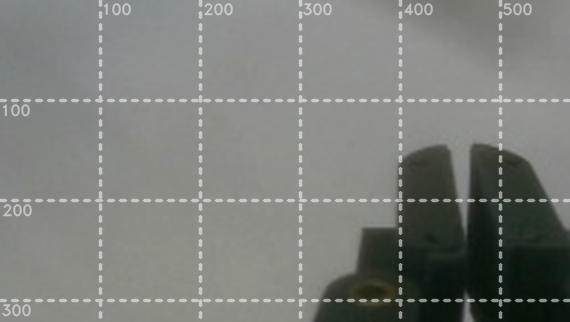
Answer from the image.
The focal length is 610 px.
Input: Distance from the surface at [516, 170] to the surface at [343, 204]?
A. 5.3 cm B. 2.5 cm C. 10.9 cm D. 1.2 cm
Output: C. 10.9 cm
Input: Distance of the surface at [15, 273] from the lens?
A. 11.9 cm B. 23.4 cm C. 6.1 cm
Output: B. 23.4 cm
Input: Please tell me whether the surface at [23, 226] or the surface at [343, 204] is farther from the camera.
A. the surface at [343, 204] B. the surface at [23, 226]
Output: B. the surface at [23, 226]
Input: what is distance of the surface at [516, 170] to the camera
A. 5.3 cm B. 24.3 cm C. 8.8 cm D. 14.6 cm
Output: C. 8.8 cm
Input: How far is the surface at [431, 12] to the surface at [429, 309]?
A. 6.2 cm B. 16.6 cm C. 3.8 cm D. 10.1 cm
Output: B. 16.6 cm
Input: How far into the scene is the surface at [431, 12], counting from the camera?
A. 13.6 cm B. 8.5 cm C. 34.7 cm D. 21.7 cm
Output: D. 21.7 cm
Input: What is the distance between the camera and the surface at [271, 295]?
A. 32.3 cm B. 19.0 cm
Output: B. 19.0 cm
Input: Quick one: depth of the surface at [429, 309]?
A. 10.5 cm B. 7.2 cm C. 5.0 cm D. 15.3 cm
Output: B. 7.2 cm
